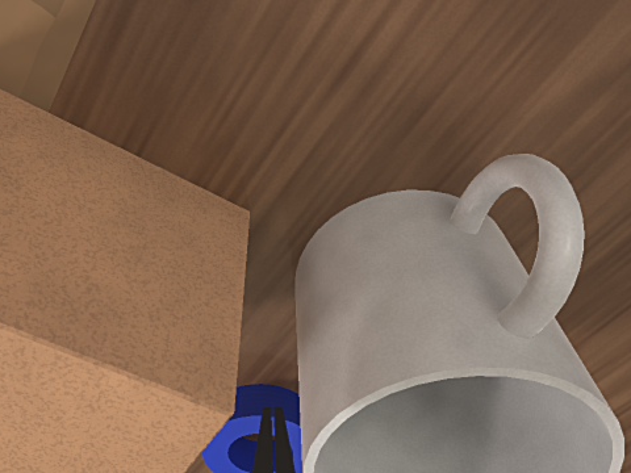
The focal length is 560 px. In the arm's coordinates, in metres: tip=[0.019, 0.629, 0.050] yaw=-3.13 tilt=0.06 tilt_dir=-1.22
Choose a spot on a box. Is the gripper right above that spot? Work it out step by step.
Box: pixel (26, 294)
Going straight down, the gripper lands at: (274, 221)
Offset right in the image ≈ -0.058 m
Offset up in the image ≈ 0.034 m, ignoring height (the point only appears below the landing spot because of the viewpoint)
Image right, in the arm's axes = (cos(yaw), sin(yaw)) = (cos(-3.13), sin(-3.13)) = (-1.000, -0.012)
Image up, in the arm's axes = (-sin(yaw), cos(yaw)) = (0.012, -1.000)
Move = offset right · image right + offset up · image up = -0.058 · (-1.000, -0.012) + 0.034 · (0.012, -1.000) = (0.058, -0.033) m
Goal = tip + move = (0.019, 0.629) + (0.058, -0.033) = (0.077, 0.596) m
Length of the move = √(0.058² + (-0.033)²) = 0.067 m
Lined up (within 0.02 m)? 0.067 ≥ 0.02, so no
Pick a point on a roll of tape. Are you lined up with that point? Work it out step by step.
Roll of tape: pixel (249, 423)
Going straight down, the gripper lands at: (274, 221)
Offset right in the image ≈ -0.012 m
Offset up in the image ≈ -0.099 m
Image right, in the arm's axes = (cos(yaw), sin(yaw)) = (cos(-3.13), sin(-3.13)) = (-1.000, -0.012)
Image up, in the arm's axes = (-sin(yaw), cos(yaw)) = (0.012, -1.000)
Move = offset right · image right + offset up · image up = -0.012 · (-1.000, -0.012) + (-0.099) · (0.012, -1.000) = (0.011, 0.099) m
Goal = tip + move = (0.019, 0.629) + (0.011, 0.099) = (0.030, 0.728) m
Length of the move = √(0.011² + 0.099²) = 0.100 m
Lined up (within 0.02 m)? 0.100 ≥ 0.02, so no
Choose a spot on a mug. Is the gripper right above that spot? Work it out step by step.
Mug: pixel (442, 318)
Going straight down, the gripper lands at: (274, 221)
Offset right in the image ≈ 0.046 m
Offset up in the image ≈ 0.013 m, ignoring height (the point only appears below the landing spot because of the viewpoint)
Image right, in the arm's axes = (cos(yaw), sin(yaw)) = (cos(-3.13), sin(-3.13)) = (-1.000, -0.012)
Image up, in the arm's axes = (-sin(yaw), cos(yaw)) = (0.012, -1.000)
Move = offset right · image right + offset up · image up = 0.046 · (-1.000, -0.012) + 0.013 · (0.012, -1.000) = (-0.046, -0.014) m
Goal = tip + move = (0.019, 0.629) + (-0.046, -0.014) = (-0.027, 0.615) m
Length of the move = √((-0.046)² + (-0.014)²) = 0.048 m
Lined up (within 0.02 m)? 0.048 ≥ 0.02, so no
